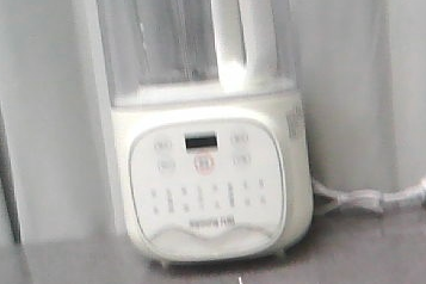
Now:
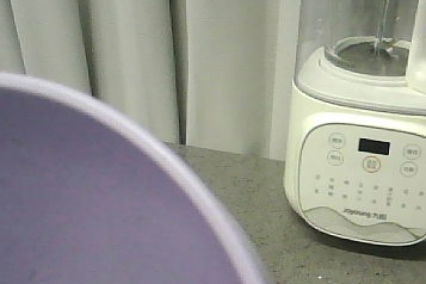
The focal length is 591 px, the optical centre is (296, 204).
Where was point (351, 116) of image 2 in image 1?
[170, 115]
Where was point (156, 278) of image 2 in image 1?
out of view
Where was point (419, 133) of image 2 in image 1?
[241, 116]
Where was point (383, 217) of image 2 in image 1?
[231, 221]
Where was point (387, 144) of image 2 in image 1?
[213, 137]
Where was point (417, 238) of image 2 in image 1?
[271, 237]
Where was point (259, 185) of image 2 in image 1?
[100, 250]
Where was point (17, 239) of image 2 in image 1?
out of view
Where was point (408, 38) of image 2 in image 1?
[215, 51]
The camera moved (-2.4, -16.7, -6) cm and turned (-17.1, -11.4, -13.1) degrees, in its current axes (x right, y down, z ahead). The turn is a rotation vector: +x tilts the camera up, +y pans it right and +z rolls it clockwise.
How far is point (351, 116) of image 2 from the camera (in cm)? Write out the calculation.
Same point in image 1: (170, 115)
Lens distortion: small
With the camera's turn undone = (170, 115) rotated by (17.1, 11.4, 13.1) degrees = (329, -91)
Parallax in y = -91 - 116 = -207 px
Pixels from centre = -91 - 204 = -295 px
Depth = (focal length × move down - pixels from centre × move ahead) / parallax = (591 × (-16.7) - (-295) × (-6)) / (-207) = (-9869.7 - 1770) / (-207) = -11639.7 / (-207) = 56.2 cm
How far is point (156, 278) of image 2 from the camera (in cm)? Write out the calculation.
Same point in image 1: out of view, so can't triangulate
Depth ≈ 14.8 cm
